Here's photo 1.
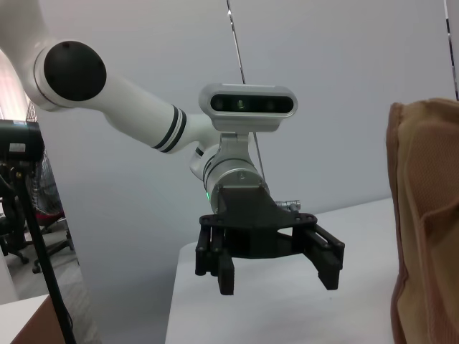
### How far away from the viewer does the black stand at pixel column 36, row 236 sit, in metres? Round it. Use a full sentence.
The black stand at pixel column 36, row 236 is at a depth of 1.7 m.

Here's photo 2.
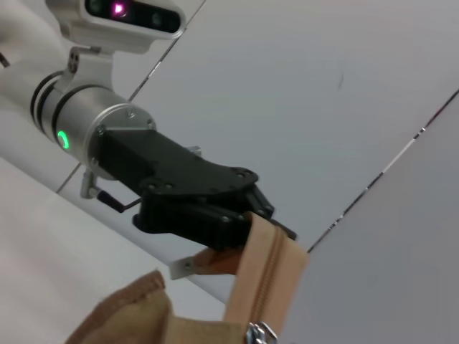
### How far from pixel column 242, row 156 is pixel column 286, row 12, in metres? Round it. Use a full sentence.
In the real scene, pixel column 286, row 12 and pixel column 242, row 156 are separated by 0.2 m, point to point.

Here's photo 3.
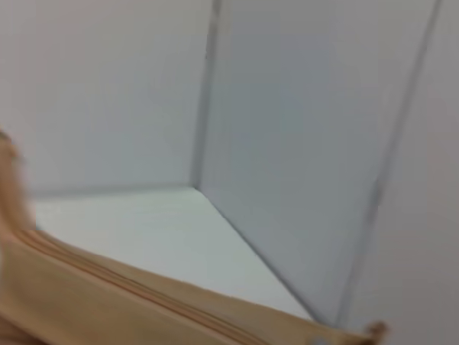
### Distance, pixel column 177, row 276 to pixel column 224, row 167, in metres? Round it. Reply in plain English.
Straight-line distance, pixel column 177, row 276 to pixel column 224, row 167: 0.2 m.

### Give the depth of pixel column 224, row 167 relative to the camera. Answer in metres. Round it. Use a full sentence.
The camera sees pixel column 224, row 167 at a depth of 0.8 m.

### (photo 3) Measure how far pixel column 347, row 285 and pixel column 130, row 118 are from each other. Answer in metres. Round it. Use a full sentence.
From pixel column 347, row 285 to pixel column 130, row 118 it is 0.4 m.

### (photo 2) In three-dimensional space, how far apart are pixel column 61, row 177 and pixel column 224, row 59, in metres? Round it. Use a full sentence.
The real-world distance between pixel column 61, row 177 and pixel column 224, row 59 is approximately 0.3 m.

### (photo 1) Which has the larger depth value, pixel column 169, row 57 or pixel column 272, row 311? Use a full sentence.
Between pixel column 169, row 57 and pixel column 272, row 311, the one lying at greater depth is pixel column 169, row 57.

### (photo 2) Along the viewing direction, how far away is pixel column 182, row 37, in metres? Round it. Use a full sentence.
Relative to the camera, pixel column 182, row 37 sits at a depth of 0.7 m.

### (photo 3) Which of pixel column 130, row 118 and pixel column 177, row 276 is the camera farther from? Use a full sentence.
Between pixel column 177, row 276 and pixel column 130, row 118, the one that lies farther from the camera is pixel column 130, row 118.

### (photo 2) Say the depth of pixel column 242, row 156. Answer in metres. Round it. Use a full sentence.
The image puts pixel column 242, row 156 at a depth of 0.7 m.

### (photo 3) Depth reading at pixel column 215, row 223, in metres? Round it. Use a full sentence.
Looking through the camera, pixel column 215, row 223 is about 0.8 m away.

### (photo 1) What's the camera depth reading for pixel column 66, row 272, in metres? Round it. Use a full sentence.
From the look of it, pixel column 66, row 272 is 3.5 m from the camera.

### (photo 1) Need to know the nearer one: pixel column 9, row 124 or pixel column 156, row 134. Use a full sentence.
Of pixel column 9, row 124 and pixel column 156, row 134, the camera is closer to pixel column 156, row 134.

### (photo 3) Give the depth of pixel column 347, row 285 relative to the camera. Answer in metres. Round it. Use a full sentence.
Measured from the camera, pixel column 347, row 285 is 0.5 m away.

